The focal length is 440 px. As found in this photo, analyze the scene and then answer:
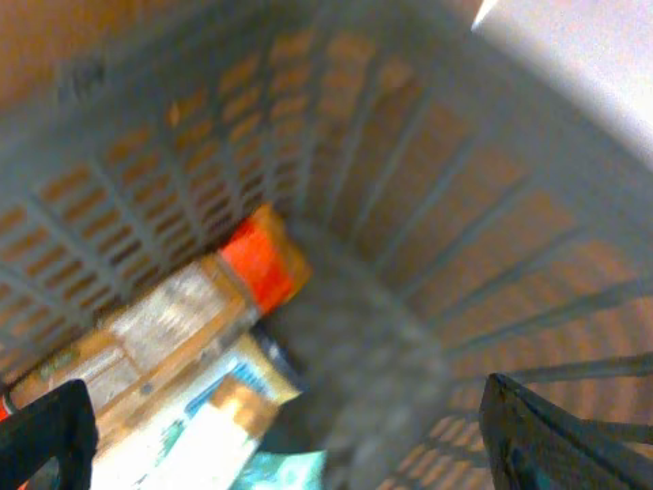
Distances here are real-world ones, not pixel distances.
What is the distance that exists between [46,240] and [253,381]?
0.200 m

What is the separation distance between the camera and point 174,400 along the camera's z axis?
0.343 metres

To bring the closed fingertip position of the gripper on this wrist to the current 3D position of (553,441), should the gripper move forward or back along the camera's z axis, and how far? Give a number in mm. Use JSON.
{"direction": "back", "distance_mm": 21}

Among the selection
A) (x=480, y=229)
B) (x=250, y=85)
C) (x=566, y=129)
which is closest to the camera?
(x=566, y=129)

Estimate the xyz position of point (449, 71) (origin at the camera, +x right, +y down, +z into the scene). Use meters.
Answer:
(0.063, -0.090, 0.234)

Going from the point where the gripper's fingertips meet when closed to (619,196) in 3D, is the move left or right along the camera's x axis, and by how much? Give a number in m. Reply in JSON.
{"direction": "right", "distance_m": 0.140}

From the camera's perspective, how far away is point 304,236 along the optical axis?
1.417 feet

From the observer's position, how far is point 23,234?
0.217 metres

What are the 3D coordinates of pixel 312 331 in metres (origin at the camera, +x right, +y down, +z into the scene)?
(-0.014, 0.079, 0.405)

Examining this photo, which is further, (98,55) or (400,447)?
(400,447)

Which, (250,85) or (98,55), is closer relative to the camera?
(98,55)

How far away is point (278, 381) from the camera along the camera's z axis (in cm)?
37.2

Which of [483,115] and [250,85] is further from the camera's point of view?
[250,85]

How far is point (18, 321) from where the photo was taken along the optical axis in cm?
26.2

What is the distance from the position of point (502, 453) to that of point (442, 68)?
19.9 centimetres

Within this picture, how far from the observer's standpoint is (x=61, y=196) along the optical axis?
0.218 m

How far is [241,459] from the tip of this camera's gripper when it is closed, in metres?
0.283

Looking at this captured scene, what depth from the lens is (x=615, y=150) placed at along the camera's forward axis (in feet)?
0.672

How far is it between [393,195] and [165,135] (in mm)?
165

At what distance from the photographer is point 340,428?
37.8cm

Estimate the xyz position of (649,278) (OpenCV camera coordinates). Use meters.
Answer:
(0.149, 0.016, 0.216)

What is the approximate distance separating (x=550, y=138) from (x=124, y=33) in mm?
202

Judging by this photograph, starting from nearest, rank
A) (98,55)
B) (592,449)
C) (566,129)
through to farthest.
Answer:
(592,449)
(98,55)
(566,129)

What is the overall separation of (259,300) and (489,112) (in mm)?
234

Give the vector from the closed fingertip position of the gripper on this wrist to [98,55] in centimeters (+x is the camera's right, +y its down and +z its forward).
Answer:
(-9.3, -11.9, 9.3)

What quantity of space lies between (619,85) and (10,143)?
574 millimetres

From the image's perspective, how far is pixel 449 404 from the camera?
386 millimetres
